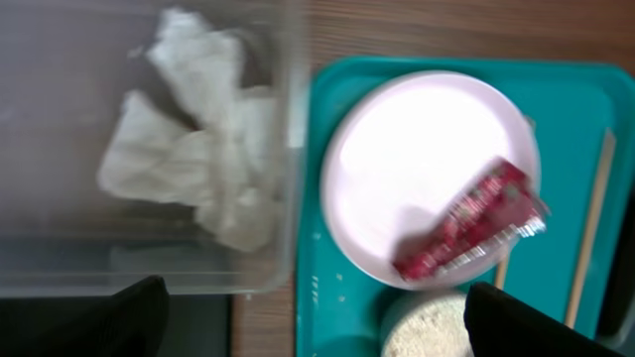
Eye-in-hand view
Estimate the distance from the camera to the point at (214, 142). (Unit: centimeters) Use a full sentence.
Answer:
From the lens, the point at (214, 142) is about 22.8 centimetres away.
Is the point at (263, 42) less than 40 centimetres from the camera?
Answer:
Yes.
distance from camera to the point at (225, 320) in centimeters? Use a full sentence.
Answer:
From where the picture was taken, the point at (225, 320) is about 30.0 centimetres away.
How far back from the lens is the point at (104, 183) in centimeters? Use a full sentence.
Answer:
The depth at the point at (104, 183) is 25.7 centimetres.
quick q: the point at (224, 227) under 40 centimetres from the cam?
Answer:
Yes.
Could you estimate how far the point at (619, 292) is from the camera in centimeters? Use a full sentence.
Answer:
The depth at the point at (619, 292) is 31.3 centimetres.
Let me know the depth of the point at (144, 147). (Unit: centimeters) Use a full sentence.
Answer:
Relative to the camera, the point at (144, 147) sits at a depth of 24.2 centimetres.
